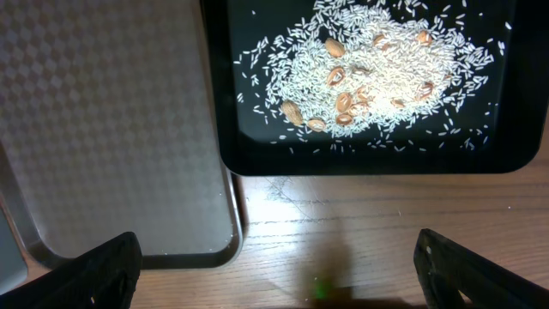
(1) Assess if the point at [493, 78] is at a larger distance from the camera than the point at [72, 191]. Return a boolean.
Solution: False
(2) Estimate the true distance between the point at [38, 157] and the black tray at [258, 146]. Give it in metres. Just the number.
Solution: 0.275
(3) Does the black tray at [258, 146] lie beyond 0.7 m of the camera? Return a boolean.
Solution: False
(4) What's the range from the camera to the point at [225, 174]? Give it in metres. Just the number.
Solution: 0.310
